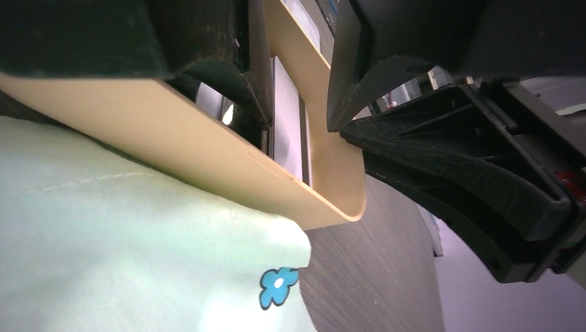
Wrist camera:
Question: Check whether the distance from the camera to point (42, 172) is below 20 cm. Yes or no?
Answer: Yes.

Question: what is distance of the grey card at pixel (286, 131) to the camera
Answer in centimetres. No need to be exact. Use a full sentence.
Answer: The distance between the camera and the grey card at pixel (286, 131) comes out to 16 cm.

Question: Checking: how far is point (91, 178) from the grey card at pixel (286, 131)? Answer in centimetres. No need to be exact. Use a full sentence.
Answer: In the real scene, point (91, 178) and the grey card at pixel (286, 131) are separated by 10 cm, point to point.

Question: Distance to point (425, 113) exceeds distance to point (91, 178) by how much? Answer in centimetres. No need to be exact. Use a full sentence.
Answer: With point (91, 178) set to zero depth, point (425, 113) sits at 10 cm.

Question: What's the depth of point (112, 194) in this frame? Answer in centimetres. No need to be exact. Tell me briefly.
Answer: The camera sees point (112, 194) at a depth of 9 cm.

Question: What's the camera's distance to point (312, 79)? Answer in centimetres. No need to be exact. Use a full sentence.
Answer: In this image, the depth of point (312, 79) is roughly 19 cm.

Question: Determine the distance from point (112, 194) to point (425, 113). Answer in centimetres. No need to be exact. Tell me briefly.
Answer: The distance of point (112, 194) from point (425, 113) is about 17 cm.

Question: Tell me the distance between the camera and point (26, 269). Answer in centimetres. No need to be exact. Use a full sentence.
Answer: Relative to the camera, point (26, 269) sits at a depth of 7 cm.

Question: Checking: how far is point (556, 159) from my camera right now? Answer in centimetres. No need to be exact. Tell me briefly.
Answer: Point (556, 159) lies at roughly 13 cm from the camera.

